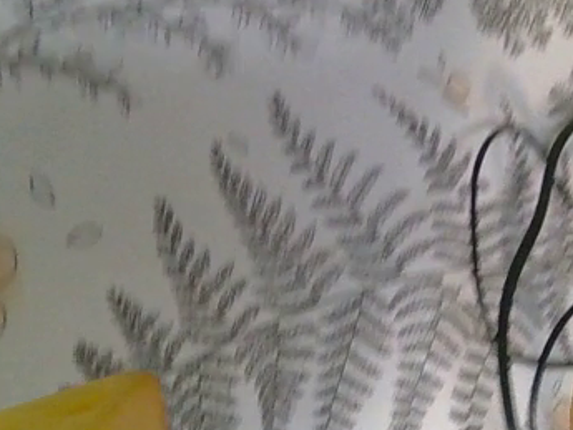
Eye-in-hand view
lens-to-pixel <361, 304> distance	16.0 centimeters
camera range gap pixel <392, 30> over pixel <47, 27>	3.3 centimeters
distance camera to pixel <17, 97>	13.5 centimeters
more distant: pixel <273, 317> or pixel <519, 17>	Pixel <519, 17>
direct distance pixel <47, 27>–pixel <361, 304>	9.5 centimeters
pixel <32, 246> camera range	13.4 centimeters
